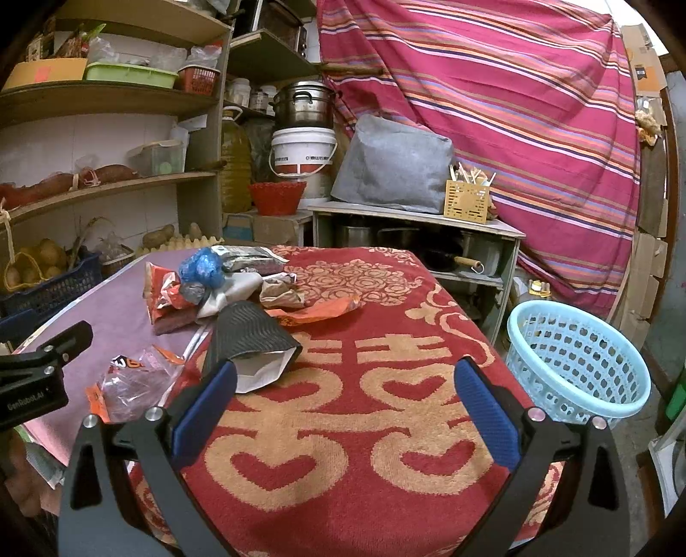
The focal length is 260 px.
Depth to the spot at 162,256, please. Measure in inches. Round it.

22

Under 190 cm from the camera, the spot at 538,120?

Yes

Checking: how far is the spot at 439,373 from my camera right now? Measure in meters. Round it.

0.23

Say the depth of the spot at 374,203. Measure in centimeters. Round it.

100

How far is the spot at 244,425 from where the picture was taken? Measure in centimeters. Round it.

17

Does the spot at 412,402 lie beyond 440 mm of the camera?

No

